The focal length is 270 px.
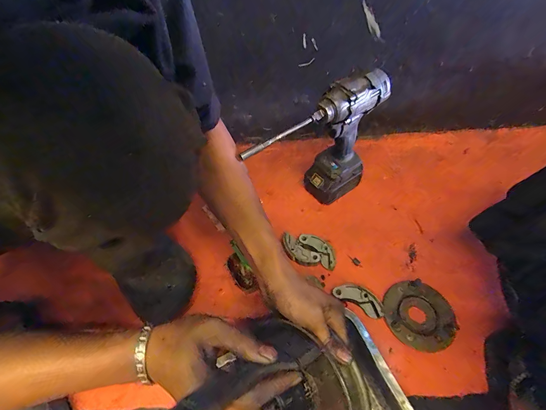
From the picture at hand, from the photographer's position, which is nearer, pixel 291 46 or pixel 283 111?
pixel 291 46

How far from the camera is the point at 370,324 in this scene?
1.435 feet

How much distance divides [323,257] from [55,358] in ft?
1.281

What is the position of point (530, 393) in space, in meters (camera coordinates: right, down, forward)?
(0.320, 0.233, 0.334)

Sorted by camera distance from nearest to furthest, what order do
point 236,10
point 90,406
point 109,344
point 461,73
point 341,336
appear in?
point 109,344, point 341,336, point 90,406, point 236,10, point 461,73

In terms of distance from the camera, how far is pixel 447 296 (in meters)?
0.452

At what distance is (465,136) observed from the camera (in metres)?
0.685

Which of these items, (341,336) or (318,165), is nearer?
(341,336)

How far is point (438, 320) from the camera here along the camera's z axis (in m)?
0.432

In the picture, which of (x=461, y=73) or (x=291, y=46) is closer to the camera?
(x=291, y=46)

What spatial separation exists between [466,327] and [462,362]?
5.0 centimetres

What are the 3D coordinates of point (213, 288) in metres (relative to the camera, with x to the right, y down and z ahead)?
(-0.110, 0.156, 0.501)

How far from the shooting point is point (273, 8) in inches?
18.69

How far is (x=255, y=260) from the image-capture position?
1.078 ft

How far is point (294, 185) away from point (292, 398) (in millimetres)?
489

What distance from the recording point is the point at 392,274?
51.0cm

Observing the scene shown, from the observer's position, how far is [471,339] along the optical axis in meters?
0.407

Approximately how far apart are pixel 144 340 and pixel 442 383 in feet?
1.348

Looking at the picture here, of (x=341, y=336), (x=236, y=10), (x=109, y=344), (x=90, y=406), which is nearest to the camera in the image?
(x=109, y=344)

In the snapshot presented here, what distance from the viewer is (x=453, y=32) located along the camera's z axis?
0.496 m

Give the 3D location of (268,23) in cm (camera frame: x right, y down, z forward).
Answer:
(-0.9, -33.4, 49.5)

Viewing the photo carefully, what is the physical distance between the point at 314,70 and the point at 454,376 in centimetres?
58.4

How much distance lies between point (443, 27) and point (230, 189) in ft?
1.657
